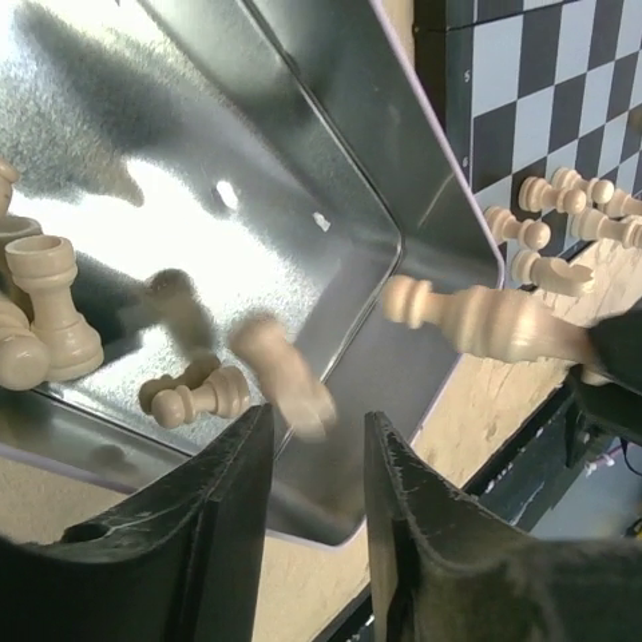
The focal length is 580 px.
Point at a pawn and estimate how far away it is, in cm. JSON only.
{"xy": [220, 397], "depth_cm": 17.9}
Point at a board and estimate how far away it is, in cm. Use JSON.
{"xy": [546, 79], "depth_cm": 24.9}
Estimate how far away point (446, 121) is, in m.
0.212
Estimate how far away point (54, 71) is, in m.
0.125
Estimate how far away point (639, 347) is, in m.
0.108
